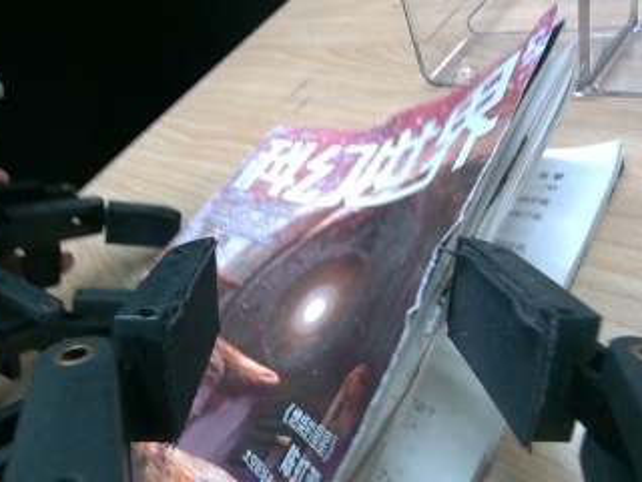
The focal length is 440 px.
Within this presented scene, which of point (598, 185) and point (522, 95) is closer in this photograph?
point (522, 95)

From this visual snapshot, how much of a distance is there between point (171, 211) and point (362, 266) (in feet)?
0.41

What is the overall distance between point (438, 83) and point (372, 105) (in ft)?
0.13

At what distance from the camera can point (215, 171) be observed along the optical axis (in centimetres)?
29.0

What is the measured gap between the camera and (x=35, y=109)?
1.538 feet

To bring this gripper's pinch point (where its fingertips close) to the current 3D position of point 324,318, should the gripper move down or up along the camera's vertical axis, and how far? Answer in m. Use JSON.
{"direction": "down", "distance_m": 0.022}

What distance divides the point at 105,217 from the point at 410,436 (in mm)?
187

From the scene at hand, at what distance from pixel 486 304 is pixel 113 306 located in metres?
0.13

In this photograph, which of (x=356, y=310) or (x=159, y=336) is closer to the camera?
(x=159, y=336)

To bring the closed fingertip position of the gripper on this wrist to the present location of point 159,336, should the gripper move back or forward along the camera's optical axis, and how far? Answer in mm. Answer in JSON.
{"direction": "back", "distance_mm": 47}

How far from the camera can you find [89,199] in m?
0.23

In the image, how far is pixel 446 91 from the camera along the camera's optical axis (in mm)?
237

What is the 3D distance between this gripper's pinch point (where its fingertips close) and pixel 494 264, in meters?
0.04

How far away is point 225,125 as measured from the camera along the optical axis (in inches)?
13.05

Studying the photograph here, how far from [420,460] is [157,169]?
11.22 inches

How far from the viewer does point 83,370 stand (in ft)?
0.20

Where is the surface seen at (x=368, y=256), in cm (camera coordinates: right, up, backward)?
(1.8, -0.6, -17.0)

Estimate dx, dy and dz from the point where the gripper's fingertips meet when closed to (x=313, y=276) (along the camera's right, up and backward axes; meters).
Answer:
(-0.006, -0.008, -0.065)

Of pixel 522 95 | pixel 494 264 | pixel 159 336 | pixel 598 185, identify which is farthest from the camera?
pixel 598 185

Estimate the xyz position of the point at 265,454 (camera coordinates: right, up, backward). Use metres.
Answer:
(-0.017, -0.067, -0.136)

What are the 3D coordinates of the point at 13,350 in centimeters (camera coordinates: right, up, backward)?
(-10.5, -3.7, -14.3)

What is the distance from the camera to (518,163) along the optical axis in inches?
5.11

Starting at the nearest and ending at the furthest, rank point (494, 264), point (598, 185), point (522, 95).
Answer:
point (494, 264)
point (522, 95)
point (598, 185)

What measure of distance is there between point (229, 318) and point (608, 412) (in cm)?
14.4

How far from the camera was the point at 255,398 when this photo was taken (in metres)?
0.15

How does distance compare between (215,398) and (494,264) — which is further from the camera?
(215,398)

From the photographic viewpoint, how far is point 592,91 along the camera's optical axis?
192 mm
